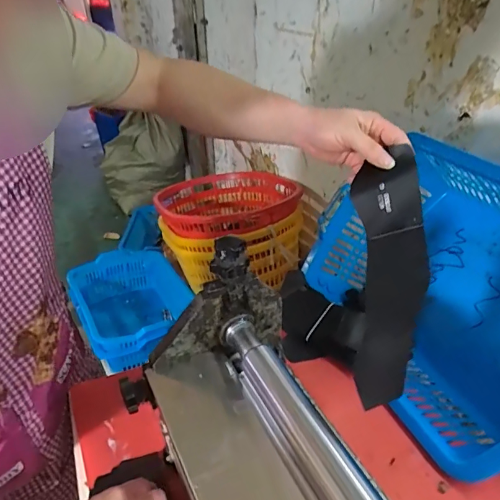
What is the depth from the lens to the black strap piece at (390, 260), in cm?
54.6
